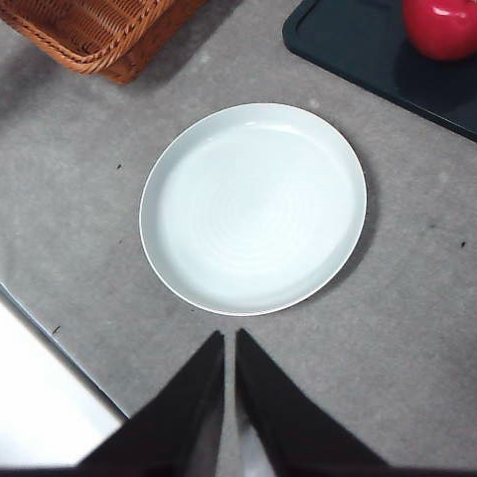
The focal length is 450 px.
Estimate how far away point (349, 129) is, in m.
0.38
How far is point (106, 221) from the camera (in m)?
0.41
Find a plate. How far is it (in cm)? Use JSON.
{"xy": [253, 201], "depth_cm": 37.5}
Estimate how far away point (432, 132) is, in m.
0.36
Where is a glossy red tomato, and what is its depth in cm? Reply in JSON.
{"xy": [445, 29], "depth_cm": 33.0}
